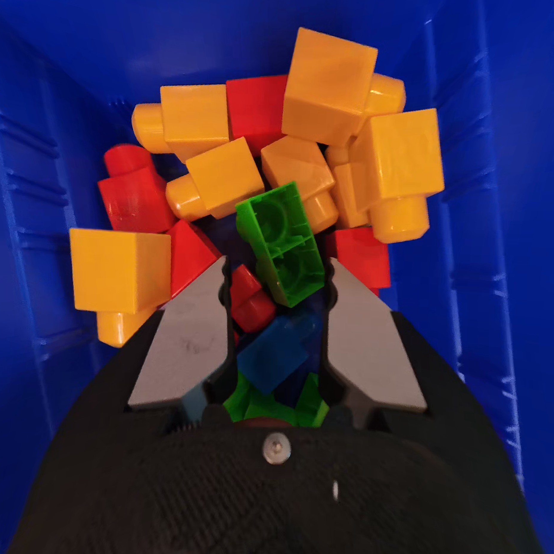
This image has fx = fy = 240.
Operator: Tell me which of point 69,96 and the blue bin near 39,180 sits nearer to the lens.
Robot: The blue bin near 39,180
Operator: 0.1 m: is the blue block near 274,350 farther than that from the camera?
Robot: Yes
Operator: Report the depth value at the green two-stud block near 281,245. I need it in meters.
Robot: 0.13 m
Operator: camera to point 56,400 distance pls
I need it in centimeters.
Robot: 10 cm
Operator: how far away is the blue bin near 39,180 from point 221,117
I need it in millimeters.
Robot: 94 mm
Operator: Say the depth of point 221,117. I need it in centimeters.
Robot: 14 cm
